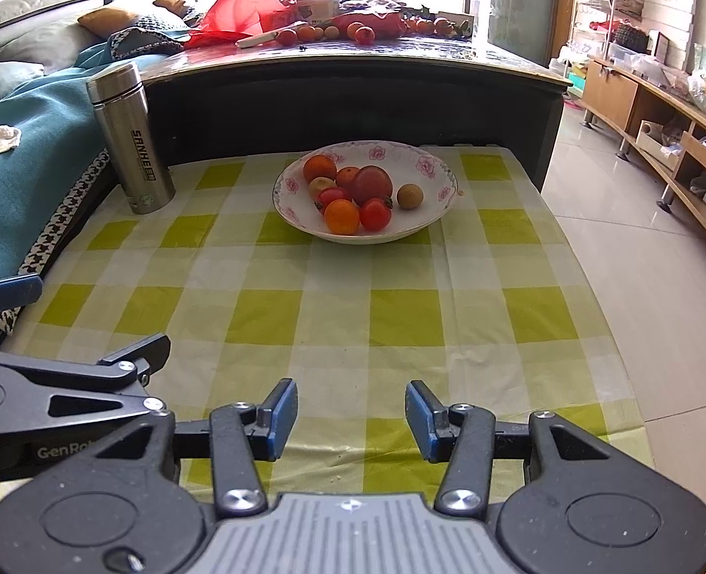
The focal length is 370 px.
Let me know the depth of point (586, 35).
Looks like 144.1 centimeters.
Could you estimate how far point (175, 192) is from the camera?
Roughly 43.2 centimeters.
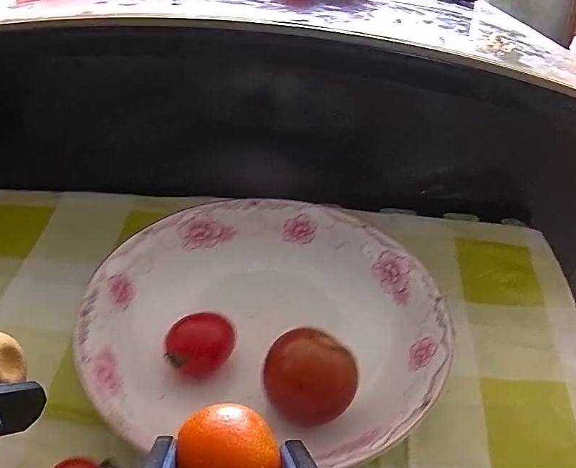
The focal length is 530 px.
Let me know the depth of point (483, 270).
Looks like 32.6 centimeters.
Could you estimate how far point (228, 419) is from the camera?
Roughly 12.8 centimeters.
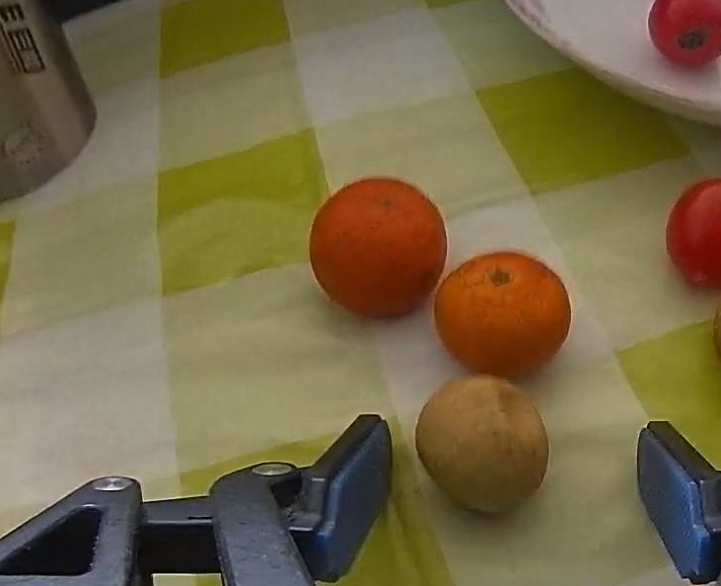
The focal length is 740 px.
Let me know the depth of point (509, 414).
Looks like 14.5 centimeters.
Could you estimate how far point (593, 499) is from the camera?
Roughly 15.2 centimeters.
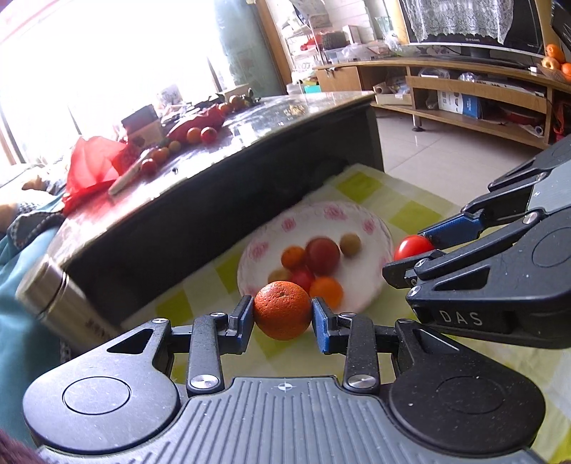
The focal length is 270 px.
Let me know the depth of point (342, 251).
Looks like 30.3 centimeters.
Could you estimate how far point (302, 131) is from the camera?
Roughly 36.0 centimeters.
